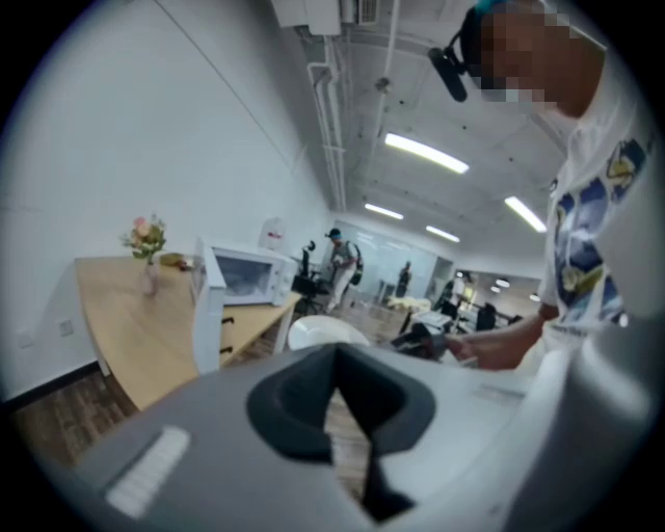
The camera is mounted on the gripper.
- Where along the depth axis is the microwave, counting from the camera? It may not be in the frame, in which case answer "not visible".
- 0.83 meters.
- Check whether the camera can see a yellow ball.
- No.
